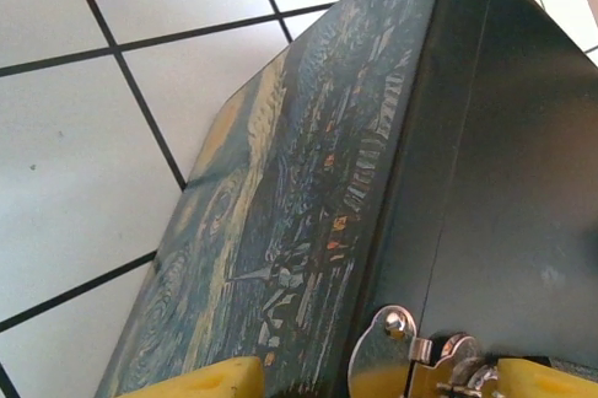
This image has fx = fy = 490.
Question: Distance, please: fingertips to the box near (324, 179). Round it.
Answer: Distance is 5cm.

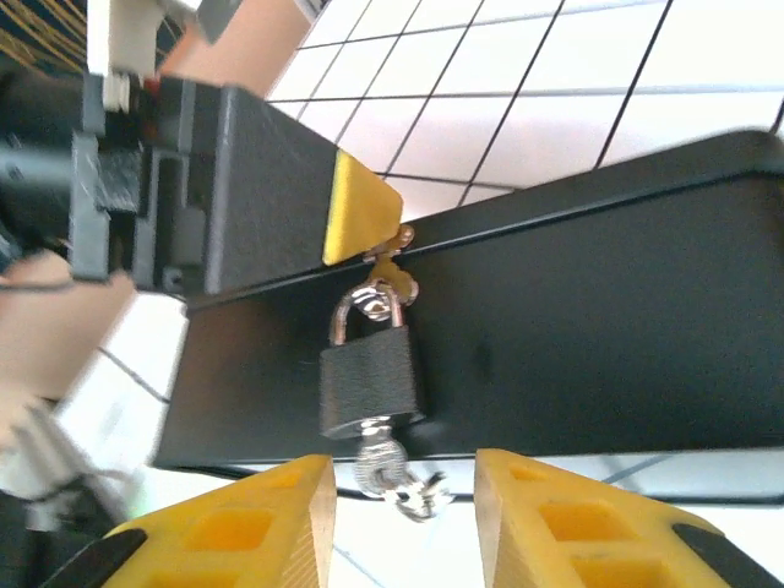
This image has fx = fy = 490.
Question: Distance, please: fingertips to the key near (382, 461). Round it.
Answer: Distance is 4cm.

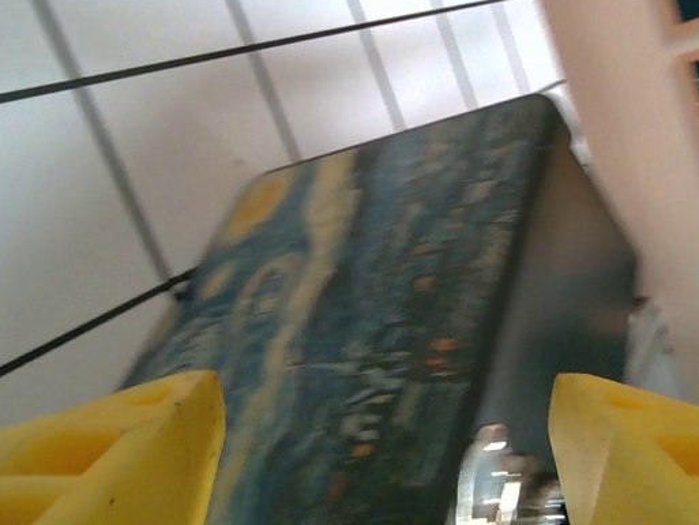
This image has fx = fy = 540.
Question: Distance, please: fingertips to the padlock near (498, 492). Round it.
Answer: Distance is 4cm.

